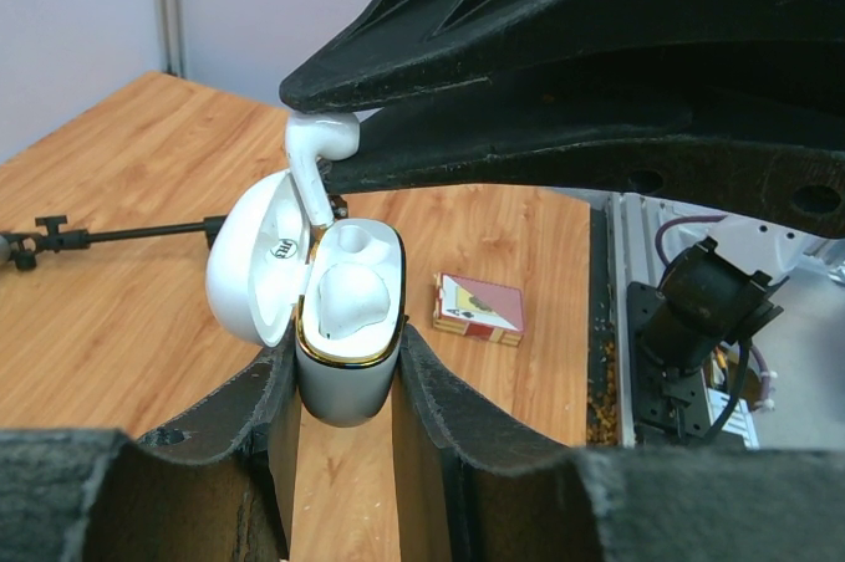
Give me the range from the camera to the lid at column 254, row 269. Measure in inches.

4.2 in.

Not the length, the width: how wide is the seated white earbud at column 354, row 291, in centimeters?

1.5 cm.

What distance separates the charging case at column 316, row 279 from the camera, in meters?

0.118 m.

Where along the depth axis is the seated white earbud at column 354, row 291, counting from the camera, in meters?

0.111 m.

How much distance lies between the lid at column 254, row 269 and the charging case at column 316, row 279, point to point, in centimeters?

1.7 cm.

